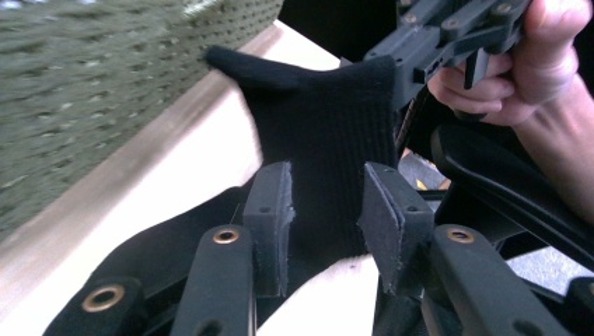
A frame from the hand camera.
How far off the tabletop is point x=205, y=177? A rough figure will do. 0.00 m
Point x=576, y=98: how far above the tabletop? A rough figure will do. 0.14 m
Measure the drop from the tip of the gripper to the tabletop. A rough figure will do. 0.10 m
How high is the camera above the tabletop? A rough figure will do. 0.17 m
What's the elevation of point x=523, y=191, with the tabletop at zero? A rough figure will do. 0.06 m
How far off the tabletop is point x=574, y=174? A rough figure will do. 0.09 m
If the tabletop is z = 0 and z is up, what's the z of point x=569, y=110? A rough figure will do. 0.13 m
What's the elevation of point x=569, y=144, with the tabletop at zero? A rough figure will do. 0.11 m
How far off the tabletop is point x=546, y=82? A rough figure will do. 0.14 m
